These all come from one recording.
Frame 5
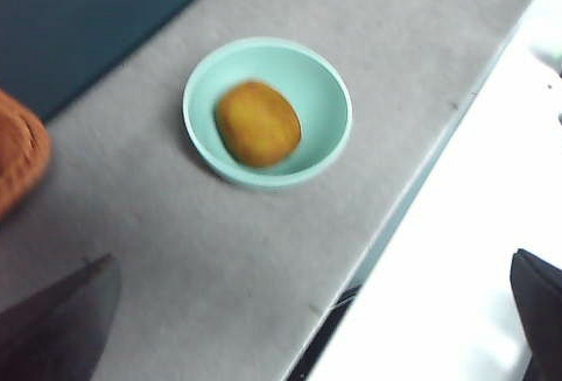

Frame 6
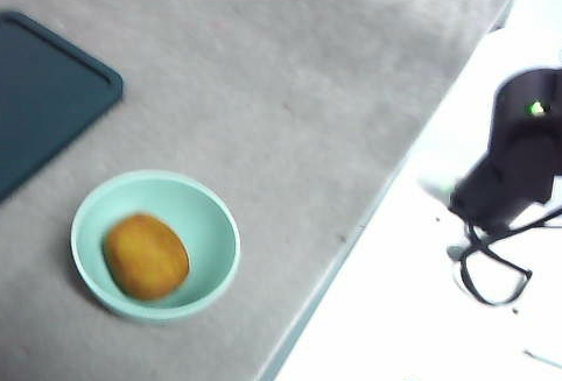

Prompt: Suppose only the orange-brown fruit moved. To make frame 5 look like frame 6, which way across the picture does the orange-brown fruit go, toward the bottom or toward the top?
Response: Toward the bottom

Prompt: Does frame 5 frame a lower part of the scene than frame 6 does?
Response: Yes

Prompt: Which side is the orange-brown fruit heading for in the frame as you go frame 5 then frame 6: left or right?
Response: Left

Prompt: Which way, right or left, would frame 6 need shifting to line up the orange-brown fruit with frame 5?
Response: Right

